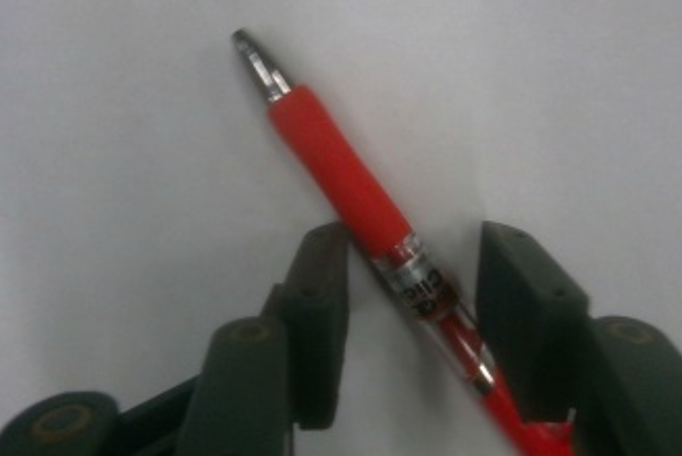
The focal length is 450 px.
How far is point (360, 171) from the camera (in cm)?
9.8
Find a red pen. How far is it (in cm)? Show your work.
Location: (379, 225)
Opposite edges: (381, 272), (420, 242)
Span in the image = sqrt((420 - 381)^2 + (272 - 242)^2) = 49 px
Physical span: about 1.1 cm
Depth = focal length * physical span / span in the image = 450 * 1.1 / 49 = 10.1 cm
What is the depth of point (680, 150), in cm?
11.1
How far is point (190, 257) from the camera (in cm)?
10.7
